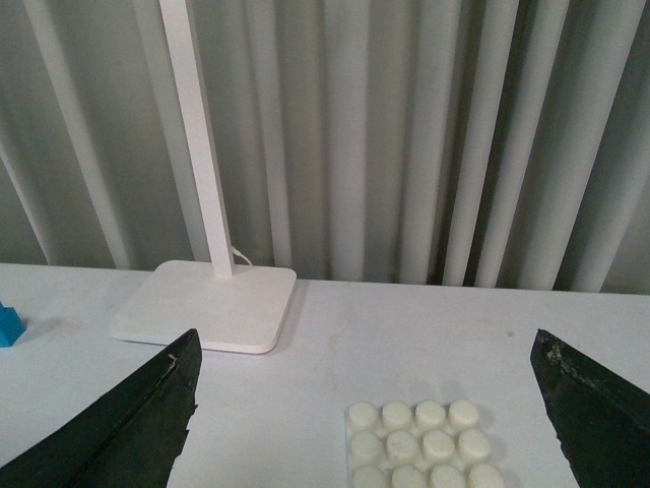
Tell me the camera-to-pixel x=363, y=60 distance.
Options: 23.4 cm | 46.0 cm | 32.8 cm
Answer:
46.0 cm
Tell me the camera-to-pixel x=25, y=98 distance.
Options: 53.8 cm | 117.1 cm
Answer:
53.8 cm
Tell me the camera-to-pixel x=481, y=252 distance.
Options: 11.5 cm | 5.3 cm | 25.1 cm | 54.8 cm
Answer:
54.8 cm
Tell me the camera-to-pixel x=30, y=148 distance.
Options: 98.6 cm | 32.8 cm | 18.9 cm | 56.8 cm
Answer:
56.8 cm
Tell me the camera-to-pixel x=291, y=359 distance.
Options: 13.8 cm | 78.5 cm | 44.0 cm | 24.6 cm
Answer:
44.0 cm
